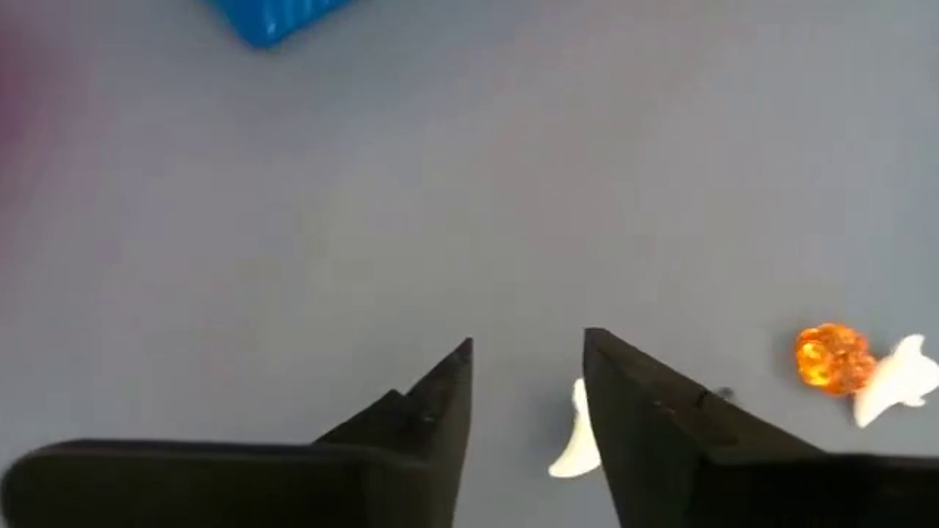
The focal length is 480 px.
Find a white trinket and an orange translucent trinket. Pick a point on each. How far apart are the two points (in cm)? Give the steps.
White trinket: pixel (583, 452), depth ≈ 13.9 cm
Orange translucent trinket: pixel (825, 360), depth ≈ 15.6 cm
Gap across the image ≈ 8.8 cm
Depth gap = 15.6 - 13.9 = 1.7 cm
Straight-line distance = √(gap across the image² + depth gap²) = √(8.8² + 1.7²) = 9.0 cm
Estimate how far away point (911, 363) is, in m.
0.157
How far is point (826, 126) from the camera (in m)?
0.190
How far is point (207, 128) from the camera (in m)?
0.142
